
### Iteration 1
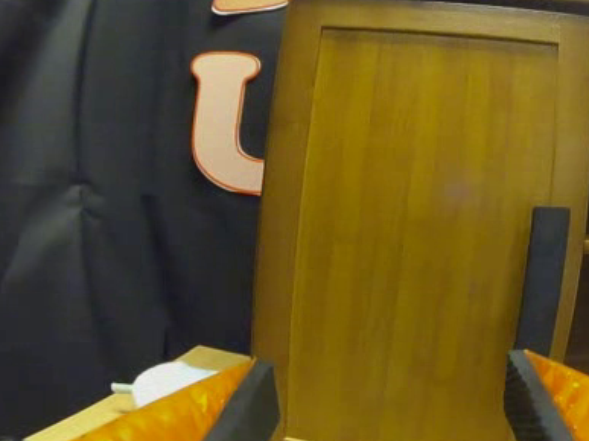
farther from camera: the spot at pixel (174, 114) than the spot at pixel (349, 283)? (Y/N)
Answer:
Y.

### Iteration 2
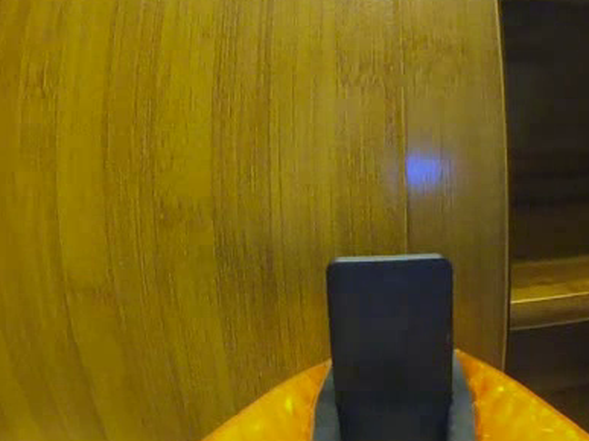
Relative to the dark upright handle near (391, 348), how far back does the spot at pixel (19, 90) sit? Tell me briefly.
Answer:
About 4.7 cm further away.
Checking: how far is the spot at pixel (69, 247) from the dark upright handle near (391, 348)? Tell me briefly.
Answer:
Just about 11.8 cm.
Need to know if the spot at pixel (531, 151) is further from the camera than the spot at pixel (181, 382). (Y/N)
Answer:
Y.
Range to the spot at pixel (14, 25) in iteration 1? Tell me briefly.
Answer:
78.5 cm or so.
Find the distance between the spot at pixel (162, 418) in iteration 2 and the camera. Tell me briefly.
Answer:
17.1 cm or so.

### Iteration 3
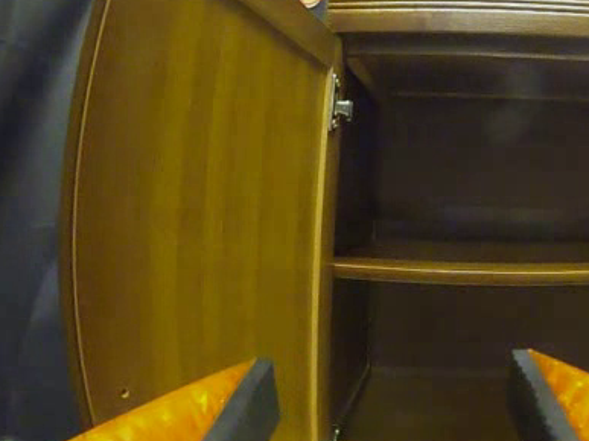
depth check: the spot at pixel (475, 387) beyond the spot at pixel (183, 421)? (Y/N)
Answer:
Y.
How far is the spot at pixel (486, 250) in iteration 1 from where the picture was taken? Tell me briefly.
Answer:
39.2 cm or so.
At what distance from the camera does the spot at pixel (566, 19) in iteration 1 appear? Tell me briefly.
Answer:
Somewhere near 33.9 cm.
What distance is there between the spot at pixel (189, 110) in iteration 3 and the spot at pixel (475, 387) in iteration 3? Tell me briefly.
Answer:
It's about 70.3 cm.
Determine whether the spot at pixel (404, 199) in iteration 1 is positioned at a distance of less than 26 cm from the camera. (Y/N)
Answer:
N.
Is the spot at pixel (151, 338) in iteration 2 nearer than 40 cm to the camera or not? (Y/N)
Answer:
Y.
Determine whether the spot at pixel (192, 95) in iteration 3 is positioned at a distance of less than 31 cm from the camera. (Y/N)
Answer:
Y.
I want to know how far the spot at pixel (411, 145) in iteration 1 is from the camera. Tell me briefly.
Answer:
Maybe 40.0 cm.
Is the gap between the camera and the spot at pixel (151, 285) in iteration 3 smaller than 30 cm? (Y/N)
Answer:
Y.
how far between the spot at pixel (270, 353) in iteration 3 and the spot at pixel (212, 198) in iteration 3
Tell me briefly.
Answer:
I'd say 15.7 cm.
